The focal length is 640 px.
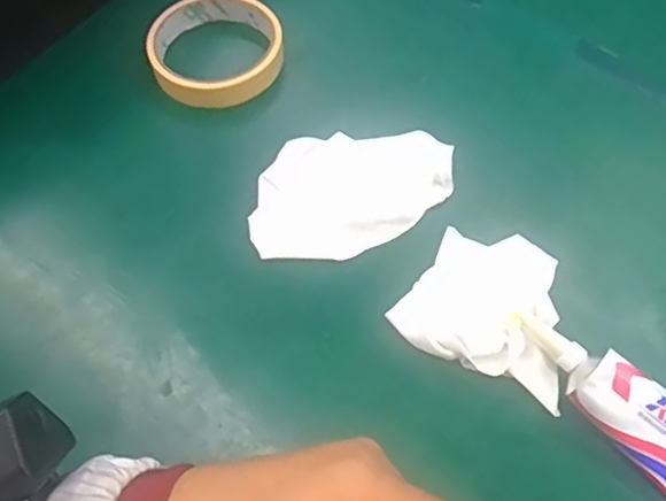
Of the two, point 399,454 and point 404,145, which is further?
point 404,145

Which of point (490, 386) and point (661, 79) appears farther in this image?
point (661, 79)

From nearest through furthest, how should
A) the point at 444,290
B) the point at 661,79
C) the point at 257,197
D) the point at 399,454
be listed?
1. the point at 399,454
2. the point at 444,290
3. the point at 257,197
4. the point at 661,79

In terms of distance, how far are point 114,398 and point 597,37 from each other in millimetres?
390

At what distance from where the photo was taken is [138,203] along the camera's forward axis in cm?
39.1

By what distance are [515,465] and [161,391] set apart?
0.180m

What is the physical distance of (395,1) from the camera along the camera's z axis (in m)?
0.465

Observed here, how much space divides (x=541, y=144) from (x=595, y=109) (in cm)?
4.7

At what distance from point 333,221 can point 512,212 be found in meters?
0.109

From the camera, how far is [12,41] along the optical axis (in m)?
0.412

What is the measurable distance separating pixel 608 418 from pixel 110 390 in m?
0.246

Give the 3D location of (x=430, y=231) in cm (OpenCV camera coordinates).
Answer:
(5.6, -1.1, 37.1)

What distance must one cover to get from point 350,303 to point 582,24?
0.271m

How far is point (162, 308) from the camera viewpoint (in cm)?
35.2

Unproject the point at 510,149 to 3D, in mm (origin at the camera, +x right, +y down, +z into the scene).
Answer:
(114, -65, 412)

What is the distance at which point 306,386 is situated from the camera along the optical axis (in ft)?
1.082

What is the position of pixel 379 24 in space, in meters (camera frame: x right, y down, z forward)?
(0.033, -0.161, 0.456)

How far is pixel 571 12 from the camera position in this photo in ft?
1.502

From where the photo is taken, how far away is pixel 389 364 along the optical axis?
331mm

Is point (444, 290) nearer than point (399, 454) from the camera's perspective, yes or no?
No

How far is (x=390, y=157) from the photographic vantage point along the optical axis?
0.387 m

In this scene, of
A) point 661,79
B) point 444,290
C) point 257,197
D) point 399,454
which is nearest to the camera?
point 399,454

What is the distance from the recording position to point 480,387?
32.4cm
